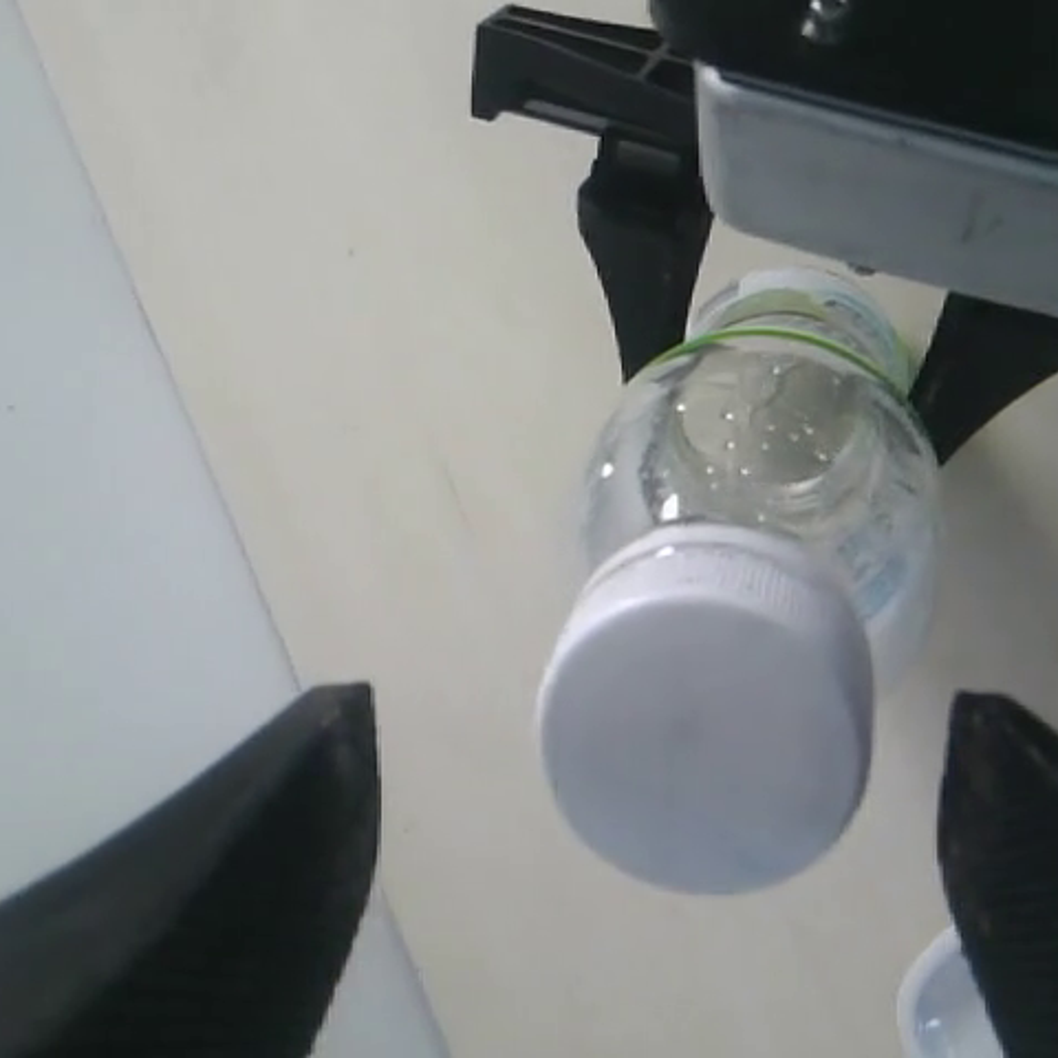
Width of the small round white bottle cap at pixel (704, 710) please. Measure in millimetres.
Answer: 36 millimetres.
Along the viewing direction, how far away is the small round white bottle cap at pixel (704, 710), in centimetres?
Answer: 11 centimetres.
